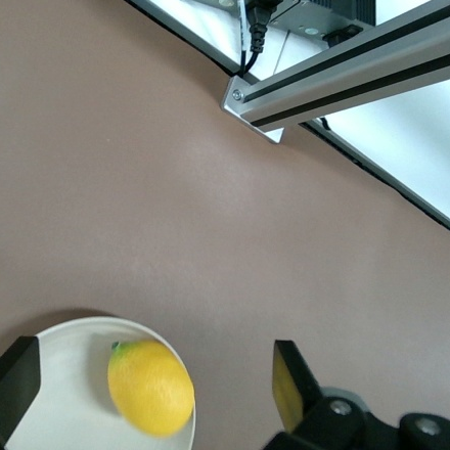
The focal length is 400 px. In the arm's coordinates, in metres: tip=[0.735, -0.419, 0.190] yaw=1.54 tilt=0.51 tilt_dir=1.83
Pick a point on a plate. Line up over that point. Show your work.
Plate: pixel (71, 414)
Where the gripper would land: (62, 294)
Offset right in the picture ~ 0.006 m
Offset up in the picture ~ -0.098 m
Picture right, in the arm's axes = (cos(yaw), sin(yaw)) = (cos(1.54), sin(1.54)) = (0.031, 1.000)
Picture up, in the arm's axes = (-sin(yaw), cos(yaw)) = (-1.000, 0.031)
Move = offset right * picture right + offset up * picture up = 0.006 * (0.031, 1.000) + (-0.098) * (-1.000, 0.031) = (0.098, 0.003) m
New position = tip + move = (0.735, -0.419) + (0.098, 0.003) = (0.833, -0.416) m
Length of the move = sqrt(0.098**2 + 0.003**2) = 0.098 m
Lined up already (within 0.02 m)? 0.098 >= 0.02, so no
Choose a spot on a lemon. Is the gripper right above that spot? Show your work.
Lemon: pixel (150, 386)
Where the gripper would land: (62, 294)
Offset right in the picture ~ 0.055 m
Offset up in the picture ~ -0.067 m
Picture right, in the arm's axes = (cos(yaw), sin(yaw)) = (cos(1.54), sin(1.54)) = (0.031, 1.000)
Picture up, in the arm's axes = (-sin(yaw), cos(yaw)) = (-1.000, 0.031)
Move = offset right * picture right + offset up * picture up = 0.055 * (0.031, 1.000) + (-0.067) * (-1.000, 0.031) = (0.069, 0.053) m
New position = tip + move = (0.735, -0.419) + (0.069, 0.053) = (0.804, -0.366) m
Length of the move = sqrt(0.069**2 + 0.053**2) = 0.087 m
Lined up (within 0.02 m)? 0.087 >= 0.02, so no
